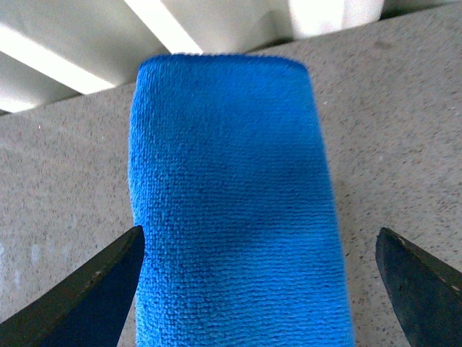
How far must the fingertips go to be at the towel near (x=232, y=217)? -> About 1.4 inches straight-line.
